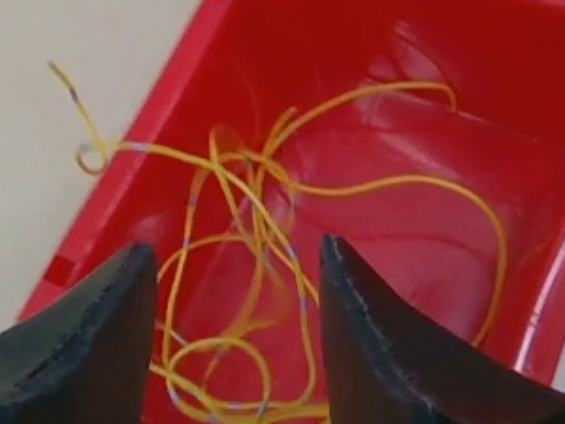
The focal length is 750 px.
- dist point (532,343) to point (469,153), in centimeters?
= 10.5
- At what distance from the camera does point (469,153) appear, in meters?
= 0.256
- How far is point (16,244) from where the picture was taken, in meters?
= 0.281
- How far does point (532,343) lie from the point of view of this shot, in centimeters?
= 16.4
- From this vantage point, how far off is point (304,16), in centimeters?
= 23.3
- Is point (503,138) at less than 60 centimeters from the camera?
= Yes.
